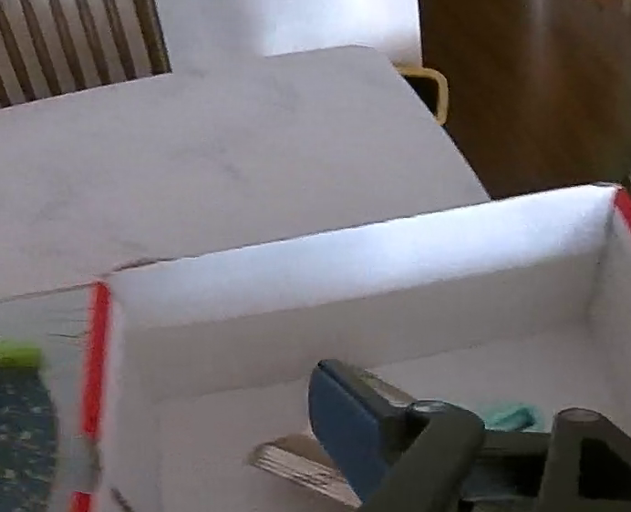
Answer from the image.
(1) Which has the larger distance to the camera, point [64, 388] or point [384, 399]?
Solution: I think point [64, 388].
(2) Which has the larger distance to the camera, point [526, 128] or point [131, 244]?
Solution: I think point [526, 128].
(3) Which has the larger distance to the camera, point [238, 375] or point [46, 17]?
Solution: I think point [46, 17].
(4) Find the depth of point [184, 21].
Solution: 134.7 centimeters from the camera.
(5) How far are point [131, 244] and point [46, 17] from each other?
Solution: 89.4 centimeters or so.
